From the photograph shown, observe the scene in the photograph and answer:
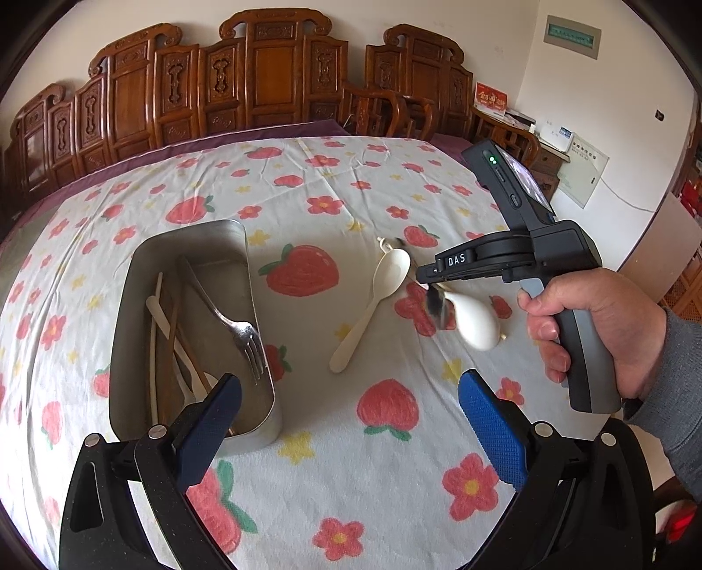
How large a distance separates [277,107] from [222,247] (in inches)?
43.38

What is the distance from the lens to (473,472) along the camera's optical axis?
167 millimetres

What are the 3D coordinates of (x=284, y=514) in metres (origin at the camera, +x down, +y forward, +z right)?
(0.149, 0.137, -0.046)

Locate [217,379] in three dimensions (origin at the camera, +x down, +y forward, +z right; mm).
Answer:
(66, 195, -109)

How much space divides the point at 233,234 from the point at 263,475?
22.3 centimetres

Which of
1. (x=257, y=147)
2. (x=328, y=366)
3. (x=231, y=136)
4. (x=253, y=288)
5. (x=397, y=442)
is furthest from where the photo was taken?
(x=231, y=136)

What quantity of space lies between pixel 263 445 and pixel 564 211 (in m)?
2.019

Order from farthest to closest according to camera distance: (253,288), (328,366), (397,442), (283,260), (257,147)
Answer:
1. (257,147)
2. (283,260)
3. (253,288)
4. (328,366)
5. (397,442)

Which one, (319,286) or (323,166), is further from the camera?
(323,166)

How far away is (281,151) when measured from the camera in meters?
0.513

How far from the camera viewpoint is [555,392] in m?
0.219

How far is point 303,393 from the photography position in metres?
0.201

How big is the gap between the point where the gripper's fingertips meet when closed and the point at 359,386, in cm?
8.8

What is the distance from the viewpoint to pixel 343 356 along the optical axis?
225 mm

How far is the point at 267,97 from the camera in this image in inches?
36.60

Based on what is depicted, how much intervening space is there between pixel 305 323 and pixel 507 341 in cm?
21.3

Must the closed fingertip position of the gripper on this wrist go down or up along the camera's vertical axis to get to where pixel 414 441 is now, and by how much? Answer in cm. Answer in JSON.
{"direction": "down", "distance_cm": 7.6}

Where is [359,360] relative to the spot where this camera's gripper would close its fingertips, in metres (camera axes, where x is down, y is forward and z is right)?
(0.018, 0.096, 0.007)

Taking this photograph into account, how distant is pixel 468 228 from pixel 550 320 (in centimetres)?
27.7

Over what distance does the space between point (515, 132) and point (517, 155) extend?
0.427 feet

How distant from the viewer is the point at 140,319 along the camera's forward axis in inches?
7.68

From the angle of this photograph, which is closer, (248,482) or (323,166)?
(248,482)

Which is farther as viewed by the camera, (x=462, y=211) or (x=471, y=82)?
(x=471, y=82)

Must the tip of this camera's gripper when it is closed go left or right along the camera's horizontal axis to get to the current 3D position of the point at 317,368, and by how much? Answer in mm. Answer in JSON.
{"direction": "left", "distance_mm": 27}

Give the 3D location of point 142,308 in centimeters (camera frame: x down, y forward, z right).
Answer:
(1.0, 20.6, -20.2)

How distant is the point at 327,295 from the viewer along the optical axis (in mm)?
268

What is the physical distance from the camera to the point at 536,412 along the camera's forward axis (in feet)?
0.667
